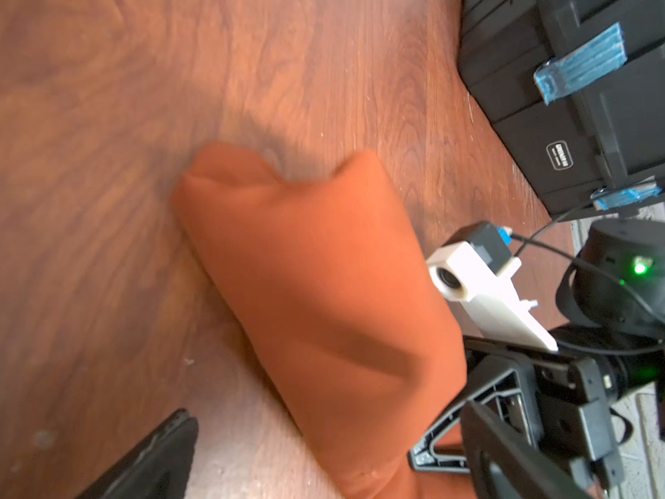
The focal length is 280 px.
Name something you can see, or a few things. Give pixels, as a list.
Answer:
- skirt (318, 293)

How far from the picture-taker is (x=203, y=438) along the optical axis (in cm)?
11.4

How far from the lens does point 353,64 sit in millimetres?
224

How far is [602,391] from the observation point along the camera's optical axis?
0.521 feet

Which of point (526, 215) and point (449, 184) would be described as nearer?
point (449, 184)

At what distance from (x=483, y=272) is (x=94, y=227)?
7.72 inches

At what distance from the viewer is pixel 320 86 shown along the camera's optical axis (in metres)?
0.197

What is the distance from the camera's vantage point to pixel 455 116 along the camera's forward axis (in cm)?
33.2

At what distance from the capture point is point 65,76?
0.108 m

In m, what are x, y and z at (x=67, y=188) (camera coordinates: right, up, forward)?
(-0.097, 0.021, 0.102)

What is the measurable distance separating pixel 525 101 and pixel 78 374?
48.0 centimetres

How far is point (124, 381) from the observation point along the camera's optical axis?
0.334 feet

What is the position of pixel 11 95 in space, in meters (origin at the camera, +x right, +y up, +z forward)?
(-0.111, 0.050, 0.098)

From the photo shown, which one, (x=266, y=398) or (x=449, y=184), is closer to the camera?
(x=266, y=398)

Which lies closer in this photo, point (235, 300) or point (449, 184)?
point (235, 300)

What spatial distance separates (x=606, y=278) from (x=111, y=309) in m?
0.282

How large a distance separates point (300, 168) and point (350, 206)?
0.083 meters

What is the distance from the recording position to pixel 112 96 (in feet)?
0.382
